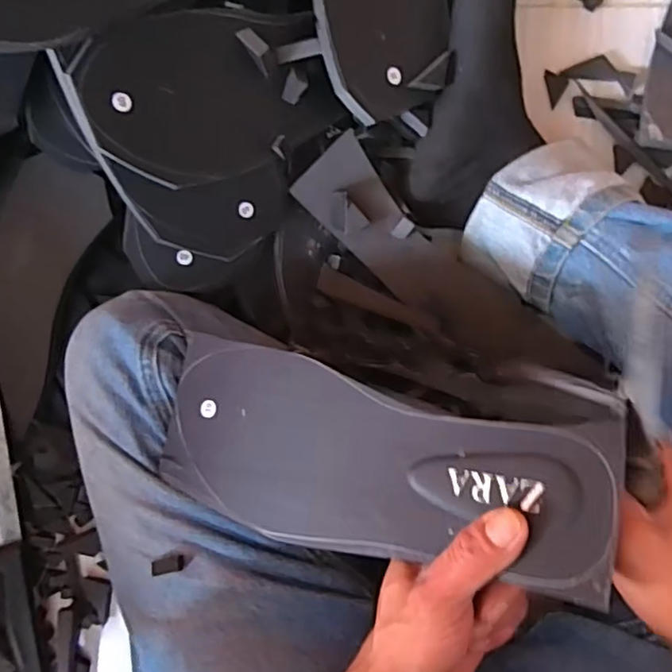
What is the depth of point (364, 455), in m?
0.33
